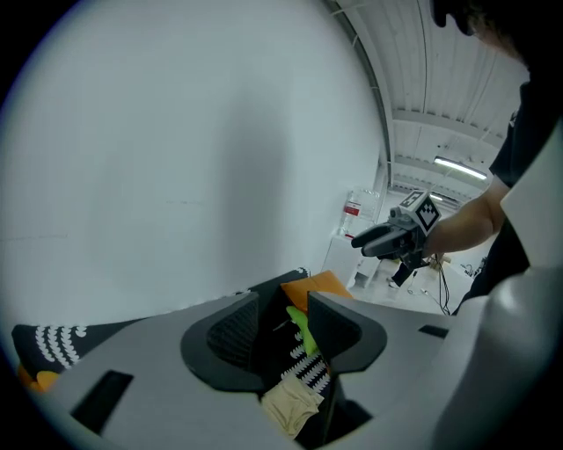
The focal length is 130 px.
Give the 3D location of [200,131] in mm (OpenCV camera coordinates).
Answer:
(-203, -238, 263)

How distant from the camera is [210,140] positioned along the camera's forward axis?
0.29m

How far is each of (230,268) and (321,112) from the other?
83.3cm

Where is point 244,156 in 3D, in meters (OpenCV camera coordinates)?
(-0.110, -0.214, 0.375)

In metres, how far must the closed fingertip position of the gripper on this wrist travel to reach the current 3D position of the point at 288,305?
0.68

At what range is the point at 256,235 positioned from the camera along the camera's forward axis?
51.4 cm

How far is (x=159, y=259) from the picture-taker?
0.29 m

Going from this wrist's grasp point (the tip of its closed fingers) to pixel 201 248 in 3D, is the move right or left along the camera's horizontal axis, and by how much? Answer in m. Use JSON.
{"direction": "left", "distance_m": 0.250}

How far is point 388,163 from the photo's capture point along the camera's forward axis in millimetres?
3106

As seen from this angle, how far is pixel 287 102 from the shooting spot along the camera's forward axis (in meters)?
0.39

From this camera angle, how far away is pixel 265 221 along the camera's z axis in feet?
1.72

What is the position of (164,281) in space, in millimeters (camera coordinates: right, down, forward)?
(-349, 169, 305)

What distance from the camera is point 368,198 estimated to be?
101.9 cm

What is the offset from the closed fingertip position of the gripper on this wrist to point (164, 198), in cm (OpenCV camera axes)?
(-29.3, -12.0, 15.0)

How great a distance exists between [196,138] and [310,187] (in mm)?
535

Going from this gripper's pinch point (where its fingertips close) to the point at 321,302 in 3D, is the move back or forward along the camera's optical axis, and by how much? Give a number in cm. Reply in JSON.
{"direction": "back", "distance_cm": 3.2}

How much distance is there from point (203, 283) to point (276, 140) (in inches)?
22.51

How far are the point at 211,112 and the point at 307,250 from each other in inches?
33.32

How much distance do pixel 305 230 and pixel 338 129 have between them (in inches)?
26.05

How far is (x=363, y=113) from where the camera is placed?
0.89 m

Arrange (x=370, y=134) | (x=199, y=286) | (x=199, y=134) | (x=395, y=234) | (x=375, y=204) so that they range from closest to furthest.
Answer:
(x=395, y=234) → (x=199, y=134) → (x=199, y=286) → (x=375, y=204) → (x=370, y=134)

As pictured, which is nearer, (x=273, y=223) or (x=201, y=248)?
(x=201, y=248)

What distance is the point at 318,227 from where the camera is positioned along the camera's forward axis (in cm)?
86.7

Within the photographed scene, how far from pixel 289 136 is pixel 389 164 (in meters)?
4.46

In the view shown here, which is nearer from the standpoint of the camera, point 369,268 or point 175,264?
point 175,264

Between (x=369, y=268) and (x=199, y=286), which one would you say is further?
(x=369, y=268)

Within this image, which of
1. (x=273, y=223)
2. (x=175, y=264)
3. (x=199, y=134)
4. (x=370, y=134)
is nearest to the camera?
(x=199, y=134)
